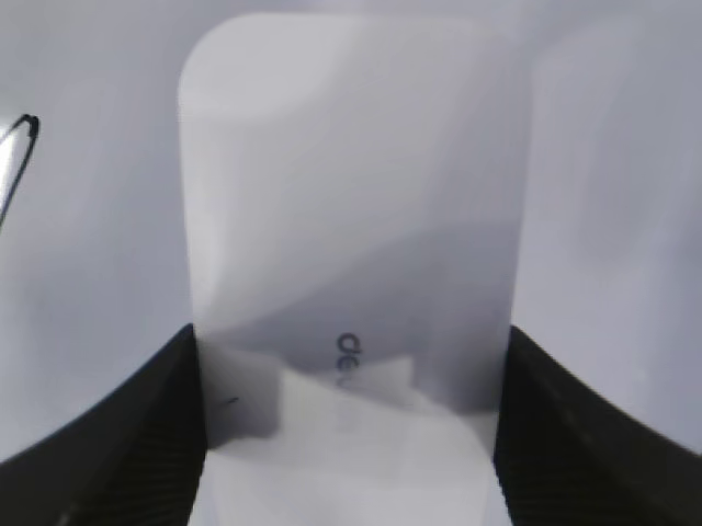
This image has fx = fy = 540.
Input: Pixel 11,262 or the eraser seen at 351,242, which one's closer? Answer in JSON.
Output: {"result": "eraser seen at 351,242"}
Input: Pixel 472,190 or pixel 589,459, which one's closer? Answer in JSON.
Output: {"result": "pixel 589,459"}
Input: Pixel 430,479 or pixel 91,75, which one's closer? Answer in JSON.
Output: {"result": "pixel 430,479"}
Input: In this image, is pixel 52,218 over 5 inches away from the camera? Answer in JSON.
Output: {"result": true}
Input: What's the depth to pixel 19,236, in inches? Answer in JSON.
Output: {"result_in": 10.0}
Input: need distance the eraser seen at 351,242 to pixel 589,459
Answer in inches. Answer in JSON.
Output: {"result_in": 2.0}
